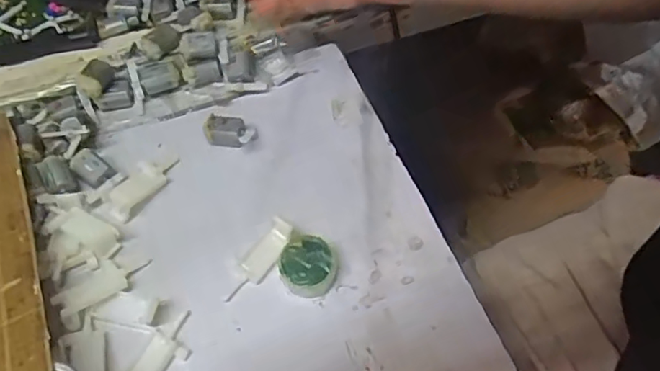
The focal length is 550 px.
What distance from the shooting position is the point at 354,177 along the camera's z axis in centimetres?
37.1

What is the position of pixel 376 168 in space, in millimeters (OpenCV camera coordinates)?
(30, -12, 375)

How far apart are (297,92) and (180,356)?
0.682ft

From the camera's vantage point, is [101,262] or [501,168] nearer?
[101,262]

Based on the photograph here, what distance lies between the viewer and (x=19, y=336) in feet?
0.86

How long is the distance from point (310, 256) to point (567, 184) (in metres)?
0.80

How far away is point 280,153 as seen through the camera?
38.3cm

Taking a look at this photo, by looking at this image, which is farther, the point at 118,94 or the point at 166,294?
the point at 118,94

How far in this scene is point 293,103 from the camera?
0.41 metres

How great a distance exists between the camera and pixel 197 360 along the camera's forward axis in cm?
30.2

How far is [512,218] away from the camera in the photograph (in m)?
1.03

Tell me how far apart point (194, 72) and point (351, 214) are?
162 mm

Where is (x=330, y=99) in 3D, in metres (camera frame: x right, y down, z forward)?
(-0.001, -0.063, 0.406)

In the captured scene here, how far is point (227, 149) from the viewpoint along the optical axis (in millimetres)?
383

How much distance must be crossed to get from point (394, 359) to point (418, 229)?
0.271 feet

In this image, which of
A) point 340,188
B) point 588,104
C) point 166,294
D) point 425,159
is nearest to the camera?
point 166,294

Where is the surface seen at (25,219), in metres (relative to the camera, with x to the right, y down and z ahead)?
(-0.183, 0.020, 0.312)

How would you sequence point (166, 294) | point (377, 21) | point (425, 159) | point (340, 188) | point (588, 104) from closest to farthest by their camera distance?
point (166, 294) < point (340, 188) < point (377, 21) < point (588, 104) < point (425, 159)

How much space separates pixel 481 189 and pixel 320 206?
2.326 ft

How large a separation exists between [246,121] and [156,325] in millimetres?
159

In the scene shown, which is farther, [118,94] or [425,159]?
[425,159]

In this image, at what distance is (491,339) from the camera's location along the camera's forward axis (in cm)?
31.2

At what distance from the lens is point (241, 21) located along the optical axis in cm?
42.9
